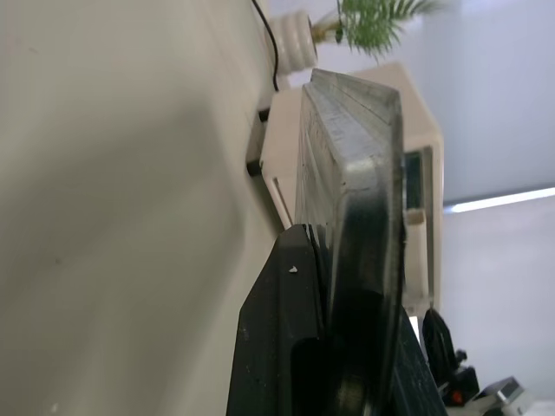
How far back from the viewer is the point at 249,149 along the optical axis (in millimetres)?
381

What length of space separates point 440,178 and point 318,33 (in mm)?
383

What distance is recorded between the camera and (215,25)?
0.346 m

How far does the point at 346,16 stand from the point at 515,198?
2.441 feet

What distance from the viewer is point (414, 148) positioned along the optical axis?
316 mm

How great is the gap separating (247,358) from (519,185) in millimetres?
1104

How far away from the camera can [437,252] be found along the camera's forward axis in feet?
1.319

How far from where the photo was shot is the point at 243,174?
348 mm

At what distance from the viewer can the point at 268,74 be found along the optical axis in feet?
1.735

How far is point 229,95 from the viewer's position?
1.146ft

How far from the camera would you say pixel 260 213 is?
378mm

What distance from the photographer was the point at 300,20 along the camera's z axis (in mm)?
544

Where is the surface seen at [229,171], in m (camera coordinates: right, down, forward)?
(-0.044, -0.035, 0.311)

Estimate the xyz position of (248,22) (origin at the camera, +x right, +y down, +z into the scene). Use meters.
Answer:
(-0.041, -0.260, 0.471)

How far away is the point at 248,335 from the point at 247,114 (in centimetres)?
36.0

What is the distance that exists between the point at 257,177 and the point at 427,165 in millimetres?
178

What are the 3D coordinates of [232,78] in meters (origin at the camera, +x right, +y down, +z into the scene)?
(-0.049, -0.142, 0.368)

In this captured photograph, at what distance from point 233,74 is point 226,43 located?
0.111ft
